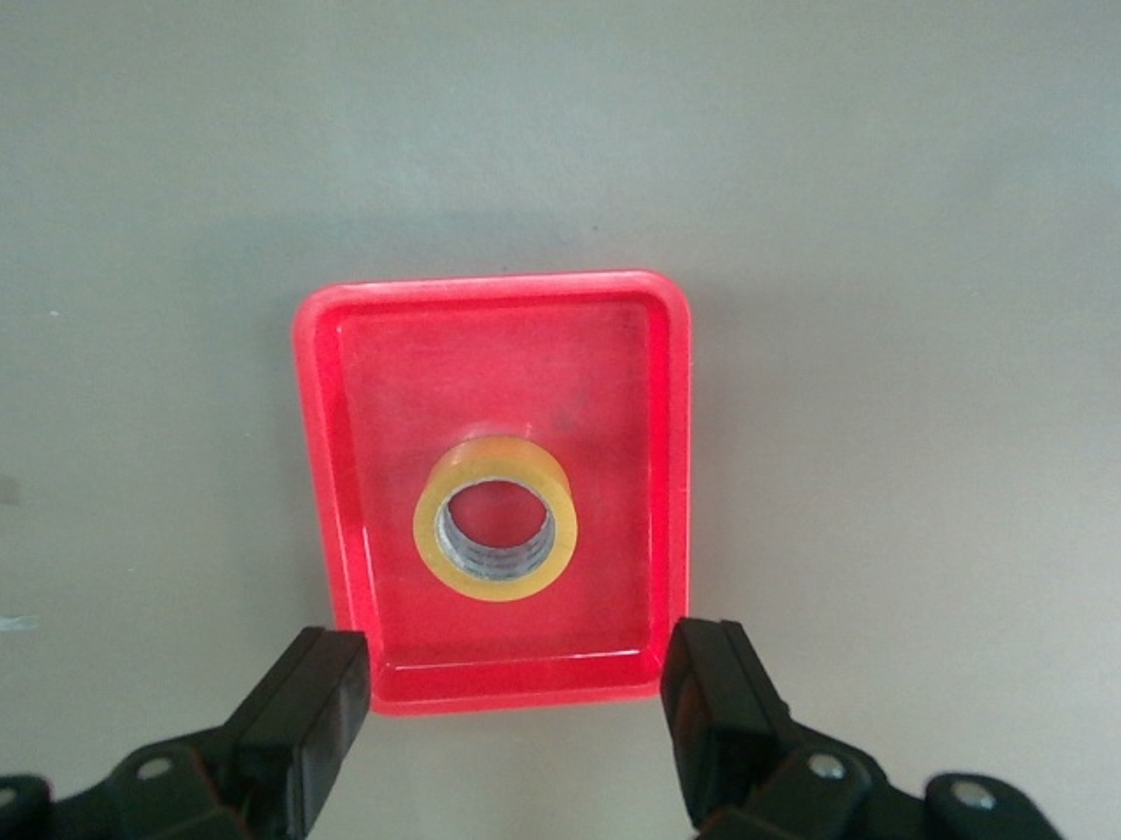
Could a hand that only just wraps around the tape manage to wrap around the red tray @ (x=566, y=363)? no
If you need the longer item, which of the red tray @ (x=566, y=363) or the tape should you not choose? the tape
